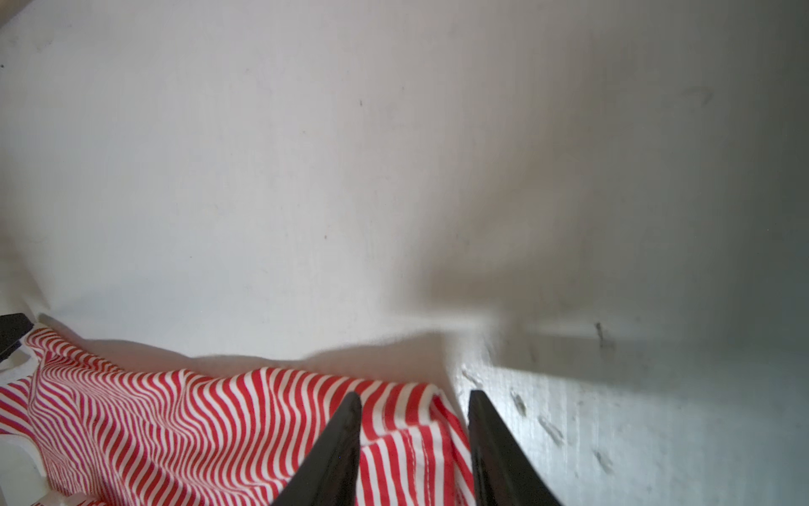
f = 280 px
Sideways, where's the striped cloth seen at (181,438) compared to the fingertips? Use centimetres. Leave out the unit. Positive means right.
-16.4
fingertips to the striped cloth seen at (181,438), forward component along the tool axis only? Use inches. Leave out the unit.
2.4
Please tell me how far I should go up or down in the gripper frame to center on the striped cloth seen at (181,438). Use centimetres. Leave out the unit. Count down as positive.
11.7
